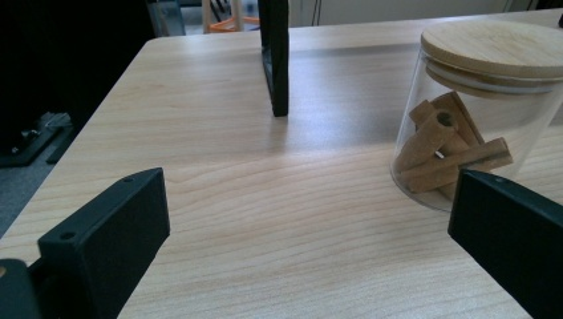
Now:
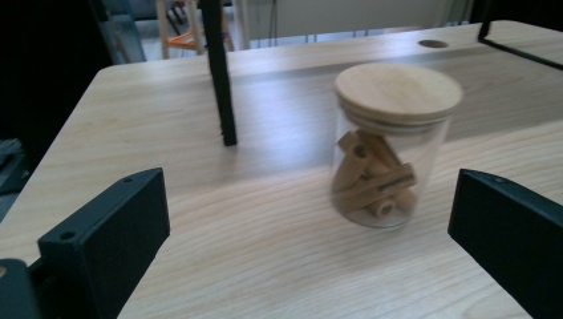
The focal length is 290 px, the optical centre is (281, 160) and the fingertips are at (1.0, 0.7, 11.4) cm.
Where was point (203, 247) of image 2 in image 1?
[250, 215]
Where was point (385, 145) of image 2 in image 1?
[468, 120]
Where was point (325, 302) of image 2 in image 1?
[395, 288]
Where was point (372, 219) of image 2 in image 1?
[445, 203]
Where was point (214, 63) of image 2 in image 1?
[271, 22]
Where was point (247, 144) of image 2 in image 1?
[298, 116]
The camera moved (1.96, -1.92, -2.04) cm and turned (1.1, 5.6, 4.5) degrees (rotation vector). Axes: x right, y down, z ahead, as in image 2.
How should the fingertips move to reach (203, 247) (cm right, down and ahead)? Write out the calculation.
In image 1: (250, 215)
Lens distortion: small
Without the rotation = (250, 215) rotated by (-1.1, -5.6, -4.5) degrees = (226, 225)
Shift in x = 226 - 203 = 23 px
Pixels from centre = 226 - 281 = -55 px
Depth = (focal length * move right - pixels from centre * move ahead) / shift = (290 * 1.96 - (-55) * (-2.04)) / 23 = (568.4 - 112.2) / 23 = 456.2 / 23 = 19.8 cm
Right of the camera = (x - centre x) * depth / focal length = (203 - 281) * 19.8 / 290 = -5.3 cm
Down from the camera = (y - centre y) * depth / focal length = (247 - 160) * 19.8 / 290 = 5.9 cm
From the fingertips = (right, down, depth) - fingertips = (-5.3, 5.9, 19.8) - (1.0, 0.7, 11.4) = (-6.3, 5.2, 8.4) cm
Between the fingers? no
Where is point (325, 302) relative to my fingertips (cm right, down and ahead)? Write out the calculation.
In image 1: (395, 288)
Lens distortion: small
Without the rotation = (395, 288) rotated by (-1.1, -5.6, -4.5) degrees = (374, 282)
Shift in x = 374 - 325 = 49 px
Pixels from centre = 374 - 281 = 93 px
Depth = (focal length * move right - pixels from centre * move ahead) / shift = (290 * 1.96 - 93 * (-2.04)) / 49 = (568.4 - (-189.72)) / 49 = 758.12 / 49 = 15.5 cm
Right of the camera = (x - centre x) * depth / focal length = (325 - 281) * 15.5 / 290 = 2.4 cm
Down from the camera = (y - centre y) * depth / focal length = (302 - 160) * 15.5 / 290 = 7.6 cm
From the fingertips = (right, down, depth) - fingertips = (2.4, 7.6, 15.5) - (1.0, 0.7, 11.4) = (1.4, 6.9, 4.1) cm
Between the fingers? no
